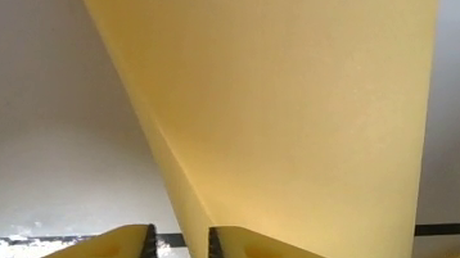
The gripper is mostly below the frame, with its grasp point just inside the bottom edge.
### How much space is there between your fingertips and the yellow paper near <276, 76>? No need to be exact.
4 centimetres

